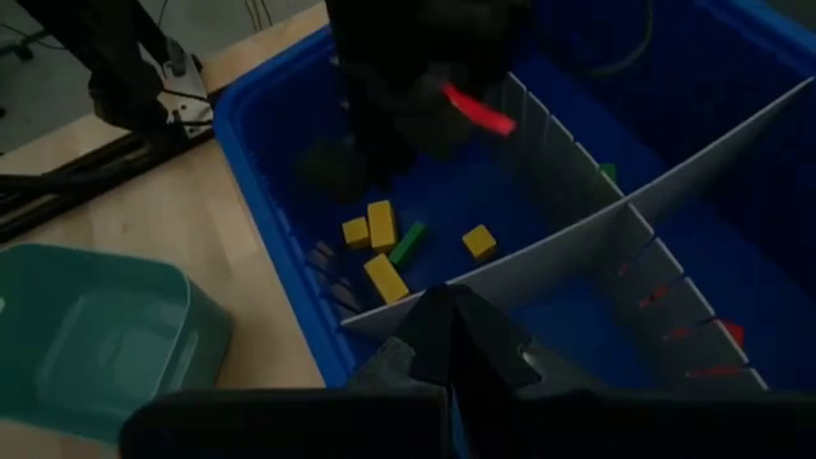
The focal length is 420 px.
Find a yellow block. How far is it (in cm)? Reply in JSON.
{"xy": [380, 212], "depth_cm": 52.6}
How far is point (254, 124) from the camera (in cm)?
43.2
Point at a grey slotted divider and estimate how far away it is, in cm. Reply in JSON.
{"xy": [604, 246], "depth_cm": 38.1}
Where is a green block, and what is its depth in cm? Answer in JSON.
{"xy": [403, 249], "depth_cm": 50.5}
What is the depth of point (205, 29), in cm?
200.6
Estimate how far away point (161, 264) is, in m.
0.452
